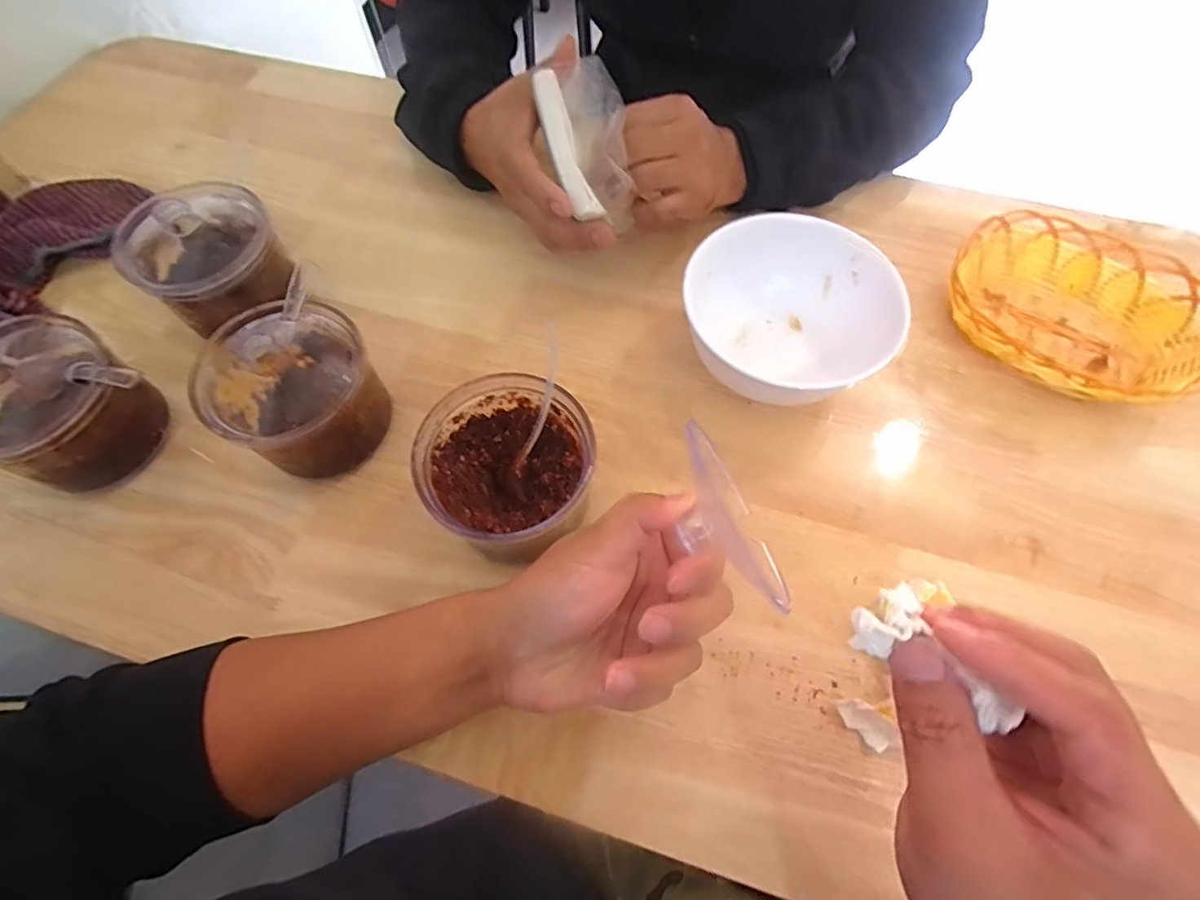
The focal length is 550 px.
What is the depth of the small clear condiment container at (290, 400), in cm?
37.6
